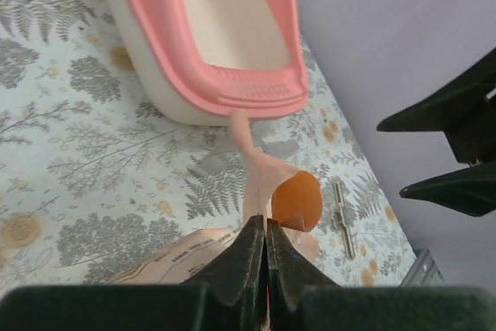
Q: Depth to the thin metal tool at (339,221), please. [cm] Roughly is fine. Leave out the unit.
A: 64
